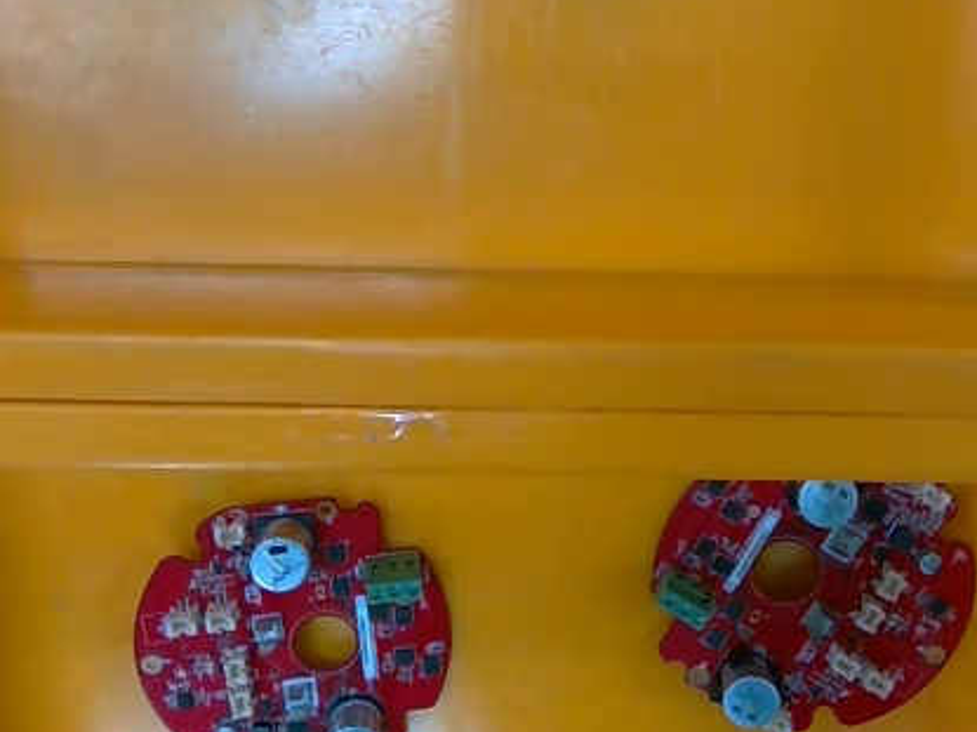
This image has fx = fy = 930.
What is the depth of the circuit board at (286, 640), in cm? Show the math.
Actual size ≈ 9.1 cm
Edge pixels: (137, 659), (448, 620)
Apparent size = √((448 - 137)² + (659 - 620)²) = 313 px
Depth = focal length × actual size / apparent size = 930 × 9.1 / 313 = 27.0 cm
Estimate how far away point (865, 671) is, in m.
0.27
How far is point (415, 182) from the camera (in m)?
0.24
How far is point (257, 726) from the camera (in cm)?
27.7
